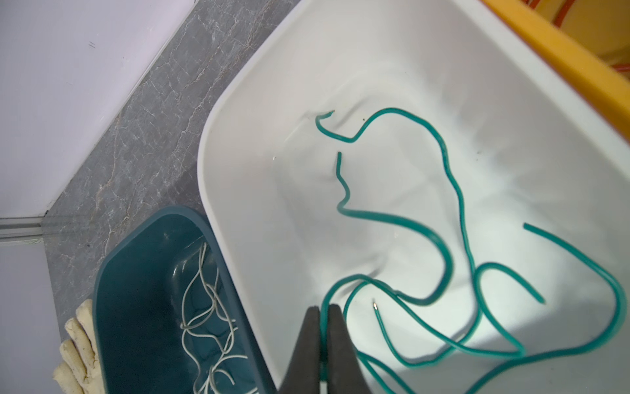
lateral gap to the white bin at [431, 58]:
0.063 m to the right.
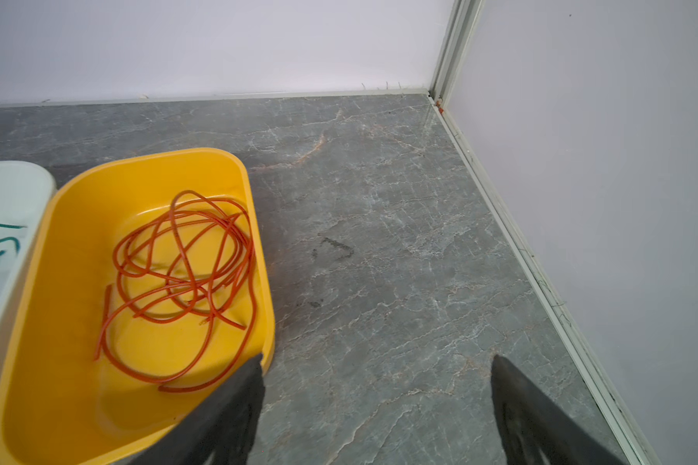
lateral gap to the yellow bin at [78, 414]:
0.215 m to the left.
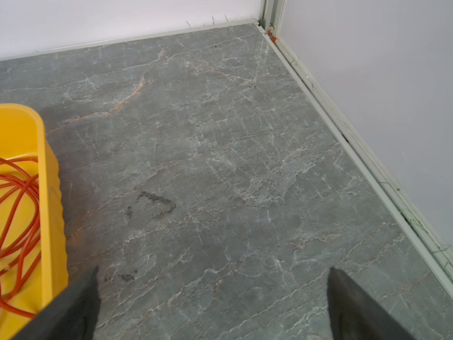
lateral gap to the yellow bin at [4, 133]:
0.214 m to the left.
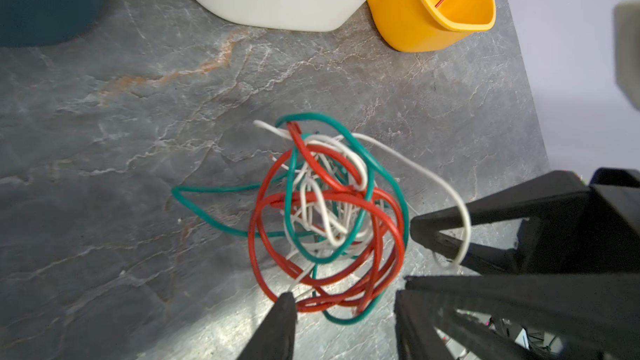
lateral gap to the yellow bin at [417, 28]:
0.077 m to the right.
